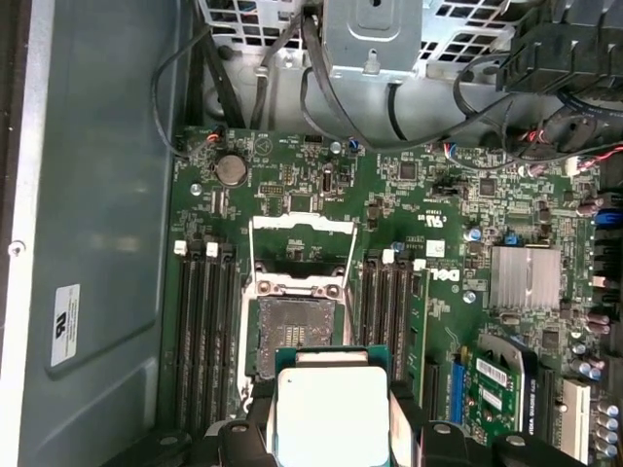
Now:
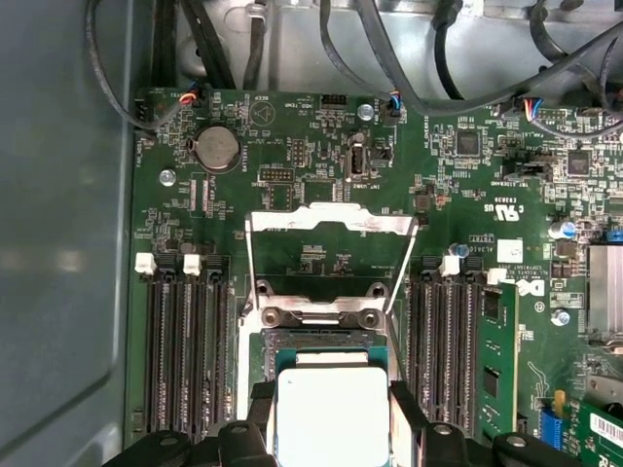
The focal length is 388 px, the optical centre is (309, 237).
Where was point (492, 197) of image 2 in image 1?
[423, 210]
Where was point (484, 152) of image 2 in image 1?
[419, 177]
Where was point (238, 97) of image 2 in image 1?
[246, 134]
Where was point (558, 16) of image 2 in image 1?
[482, 78]
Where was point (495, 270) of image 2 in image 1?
[418, 261]
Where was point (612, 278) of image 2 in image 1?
[502, 269]
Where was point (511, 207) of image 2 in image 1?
[437, 217]
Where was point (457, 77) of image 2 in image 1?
[404, 121]
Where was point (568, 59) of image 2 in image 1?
[479, 115]
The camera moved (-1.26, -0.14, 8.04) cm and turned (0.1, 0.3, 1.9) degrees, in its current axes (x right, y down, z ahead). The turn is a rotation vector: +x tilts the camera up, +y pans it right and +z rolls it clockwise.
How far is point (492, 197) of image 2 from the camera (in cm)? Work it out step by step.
In image 1: (423, 210)
Lens distortion: small
Corrected for the turn = (423, 210) rotated by (-0.1, -0.3, -1.9) degrees = (420, 207)
Parallax in x = 420 − 492 = -72 px
Pixels from centre = 420 − 309 = 111 px
Depth = (focal length × move right − pixels from centre × move ahead) / parallax = (388 × (-1.26) − 111 × 8.04) / (-72) = (-488.88 − 892.44) / (-72) = -1381.32 / (-72) = 19.2 cm
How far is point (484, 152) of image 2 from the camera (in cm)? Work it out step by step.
In image 1: (419, 177)
Lens distortion: small
Corrected for the turn = (419, 177) rotated by (-0.1, -0.3, -1.9) degrees = (415, 174)
Parallax in x = 415 − 484 = -69 px
Pixels from centre = 415 − 309 = 106 px
Depth = (focal length × move right − pixels from centre × move ahead) / parallax = (388 × (-1.26) − 106 × 8.04) / (-69) = (-488.88 − 852.24) / (-69) = -1341.12 / (-69) = 19.4 cm
